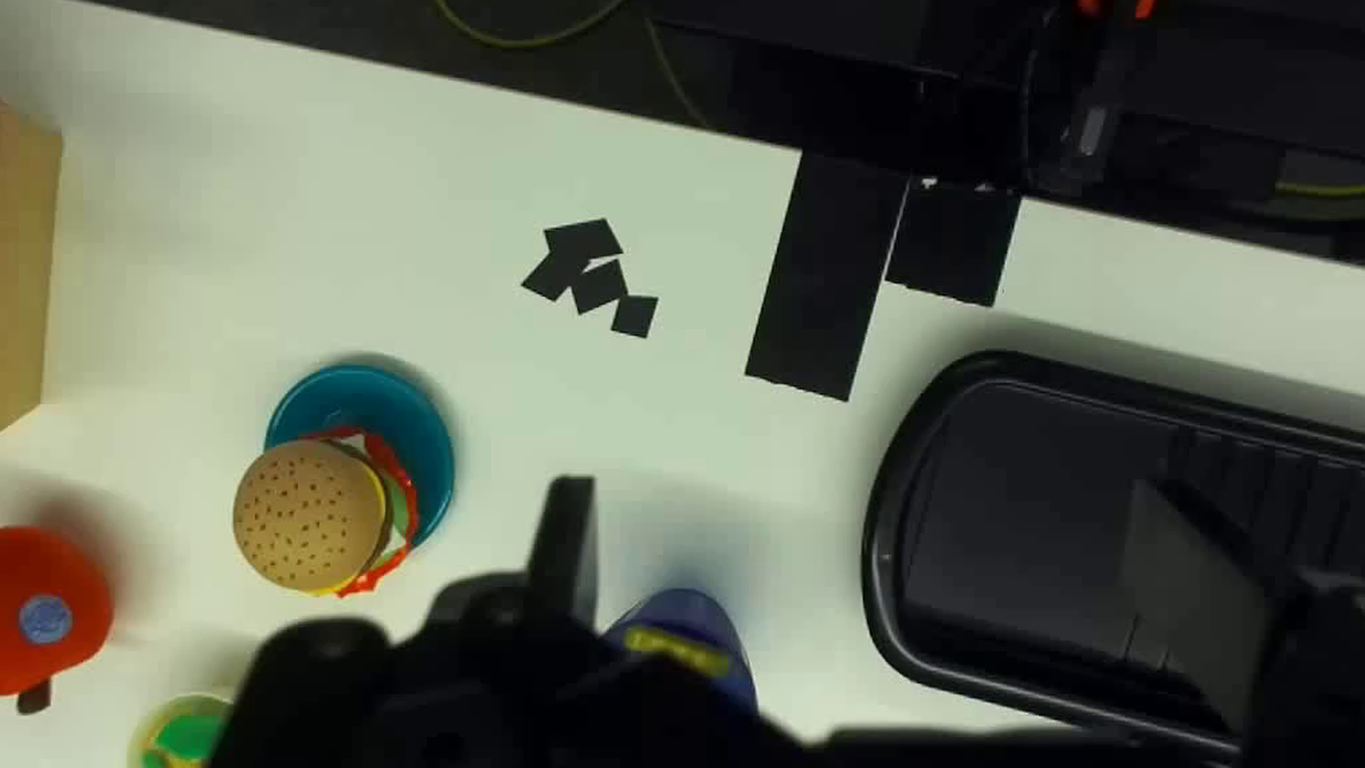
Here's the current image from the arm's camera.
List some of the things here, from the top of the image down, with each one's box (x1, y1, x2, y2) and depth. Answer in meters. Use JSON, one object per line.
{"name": "black tape piece", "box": [746, 153, 907, 400], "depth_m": 0.457}
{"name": "black tape piece", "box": [886, 180, 1020, 306], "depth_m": 0.450}
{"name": "black tape piece", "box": [522, 219, 623, 301], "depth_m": 0.474}
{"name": "black tape piece", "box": [572, 260, 627, 314], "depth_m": 0.473}
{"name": "black tape piece", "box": [612, 295, 658, 338], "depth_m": 0.473}
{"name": "blue cup", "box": [264, 365, 454, 548], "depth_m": 0.484}
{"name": "toy hamburger", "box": [234, 439, 417, 597], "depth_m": 0.432}

